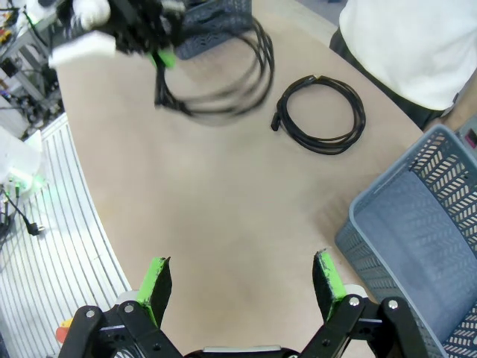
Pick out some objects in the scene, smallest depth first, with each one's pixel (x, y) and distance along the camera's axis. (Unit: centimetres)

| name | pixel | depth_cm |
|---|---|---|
| gray plastic basket | [411, 235] | 37.1 |
| gray plastic basket | [194, 46] | 54.7 |

